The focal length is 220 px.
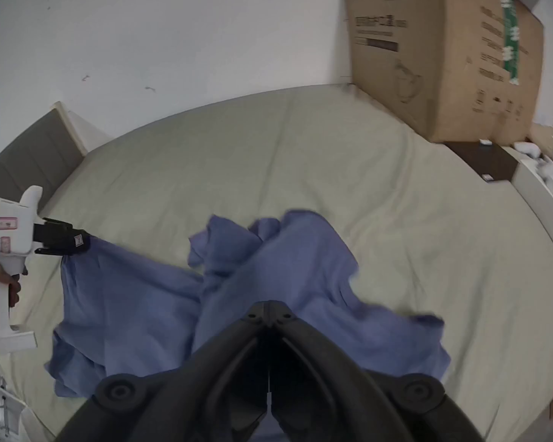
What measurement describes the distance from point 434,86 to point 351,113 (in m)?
0.26

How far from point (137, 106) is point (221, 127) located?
1.979 ft

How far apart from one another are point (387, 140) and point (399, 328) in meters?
0.41

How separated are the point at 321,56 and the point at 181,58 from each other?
0.61m

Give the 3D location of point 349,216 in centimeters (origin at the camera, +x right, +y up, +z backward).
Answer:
(10.9, 0.7, -30.8)

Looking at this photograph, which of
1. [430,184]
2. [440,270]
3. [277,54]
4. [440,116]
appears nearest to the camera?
[440,270]

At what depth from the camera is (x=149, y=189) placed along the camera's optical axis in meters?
0.44

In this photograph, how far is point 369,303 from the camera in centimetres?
22.1

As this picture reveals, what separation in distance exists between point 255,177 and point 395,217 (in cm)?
25.6

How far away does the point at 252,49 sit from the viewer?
70.8 cm

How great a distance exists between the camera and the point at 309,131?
1.650 feet

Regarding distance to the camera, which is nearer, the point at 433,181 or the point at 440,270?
the point at 440,270

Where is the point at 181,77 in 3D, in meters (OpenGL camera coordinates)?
(-0.414, 0.637, -0.751)

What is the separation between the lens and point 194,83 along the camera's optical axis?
0.78 m

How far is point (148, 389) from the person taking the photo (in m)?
0.04

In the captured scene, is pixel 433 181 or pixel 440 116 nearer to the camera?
pixel 433 181

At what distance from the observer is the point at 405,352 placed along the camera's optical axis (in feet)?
0.53

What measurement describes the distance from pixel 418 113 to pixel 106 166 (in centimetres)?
103.7

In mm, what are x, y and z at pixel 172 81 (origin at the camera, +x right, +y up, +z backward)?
(-466, 628, -759)

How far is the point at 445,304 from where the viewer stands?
0.649ft

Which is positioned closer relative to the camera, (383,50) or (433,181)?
(433,181)

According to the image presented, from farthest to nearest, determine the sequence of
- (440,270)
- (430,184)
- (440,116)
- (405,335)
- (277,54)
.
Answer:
(277,54) → (440,116) → (430,184) → (440,270) → (405,335)

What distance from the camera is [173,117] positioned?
32.40 inches
